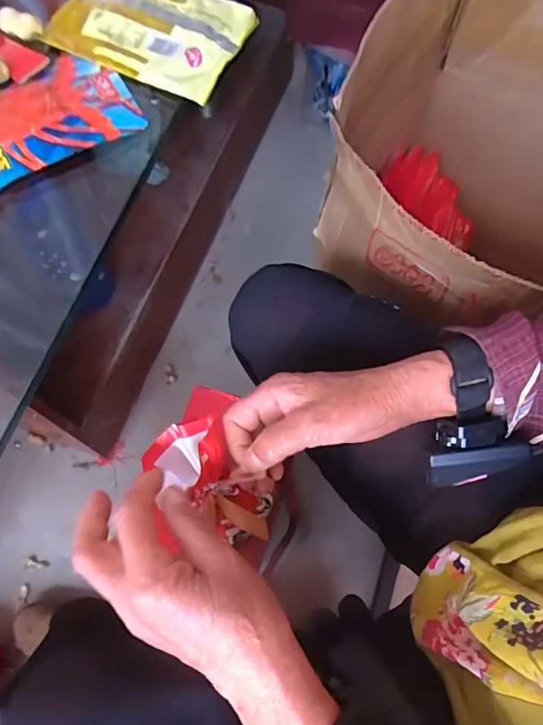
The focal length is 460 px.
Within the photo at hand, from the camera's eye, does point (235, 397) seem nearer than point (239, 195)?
Yes

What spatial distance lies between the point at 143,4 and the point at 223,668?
1.660 ft

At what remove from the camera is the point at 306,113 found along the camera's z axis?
1.005 meters

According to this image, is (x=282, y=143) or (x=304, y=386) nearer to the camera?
(x=304, y=386)

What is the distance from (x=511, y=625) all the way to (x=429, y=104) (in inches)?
28.99

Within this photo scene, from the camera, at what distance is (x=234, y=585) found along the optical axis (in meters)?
0.217

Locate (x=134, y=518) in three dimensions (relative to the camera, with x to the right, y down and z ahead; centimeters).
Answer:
(-7.4, 8.9, 23.7)

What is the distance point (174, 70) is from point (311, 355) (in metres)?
0.241

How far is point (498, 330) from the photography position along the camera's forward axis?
31.3 cm

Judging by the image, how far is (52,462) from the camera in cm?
77.2

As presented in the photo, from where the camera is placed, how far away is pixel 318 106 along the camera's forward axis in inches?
38.41

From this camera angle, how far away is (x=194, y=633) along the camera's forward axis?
0.202 metres

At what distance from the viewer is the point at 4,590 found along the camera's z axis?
679 millimetres

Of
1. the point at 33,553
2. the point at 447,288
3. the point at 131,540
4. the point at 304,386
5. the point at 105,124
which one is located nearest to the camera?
the point at 131,540

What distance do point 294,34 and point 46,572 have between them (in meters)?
1.003

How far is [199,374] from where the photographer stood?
845mm

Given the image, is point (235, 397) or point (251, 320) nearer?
point (251, 320)

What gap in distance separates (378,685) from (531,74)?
29.59 inches

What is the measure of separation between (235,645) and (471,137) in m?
0.815

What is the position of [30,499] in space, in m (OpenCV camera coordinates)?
(-0.400, 0.242, 0.745)

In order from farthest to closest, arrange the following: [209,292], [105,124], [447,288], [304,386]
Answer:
[209,292] → [447,288] → [105,124] → [304,386]

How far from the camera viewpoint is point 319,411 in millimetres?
295

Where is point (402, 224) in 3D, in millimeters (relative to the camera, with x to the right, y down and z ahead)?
(127, -115, 476)
